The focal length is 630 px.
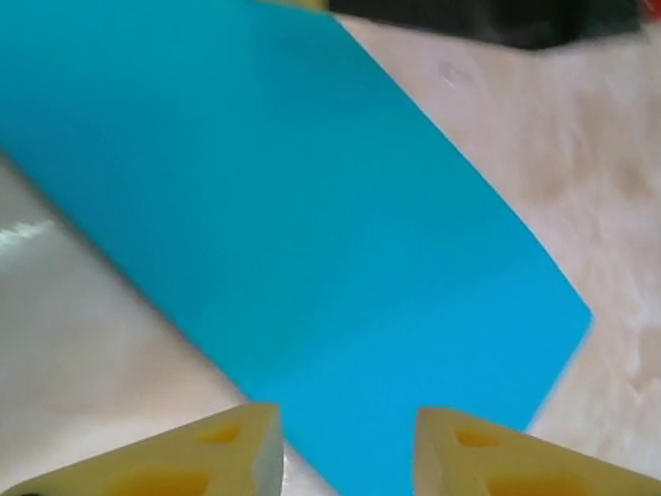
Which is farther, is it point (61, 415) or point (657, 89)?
point (657, 89)

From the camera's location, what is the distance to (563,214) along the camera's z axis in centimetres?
23.9

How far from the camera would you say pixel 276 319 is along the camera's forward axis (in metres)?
0.16

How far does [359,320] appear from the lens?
177 mm

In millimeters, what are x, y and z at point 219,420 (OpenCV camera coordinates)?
(-15, 23, 85)

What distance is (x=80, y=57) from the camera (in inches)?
5.26

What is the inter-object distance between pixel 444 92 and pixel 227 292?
101 millimetres

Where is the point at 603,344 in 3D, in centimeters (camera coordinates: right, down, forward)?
(11.0, 3.9, 25.1)

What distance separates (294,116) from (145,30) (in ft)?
0.14

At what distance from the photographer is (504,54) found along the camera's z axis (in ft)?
0.73

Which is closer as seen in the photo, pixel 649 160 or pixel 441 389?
pixel 441 389

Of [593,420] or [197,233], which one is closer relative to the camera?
[197,233]

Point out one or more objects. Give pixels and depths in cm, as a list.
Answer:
- sheet (292, 186): 16.6 cm

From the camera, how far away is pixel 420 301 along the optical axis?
191mm

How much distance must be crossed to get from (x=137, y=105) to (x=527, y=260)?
14.6 cm

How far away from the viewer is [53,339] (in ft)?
0.43

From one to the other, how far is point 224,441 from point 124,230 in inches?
2.83

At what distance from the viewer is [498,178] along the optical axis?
0.711ft
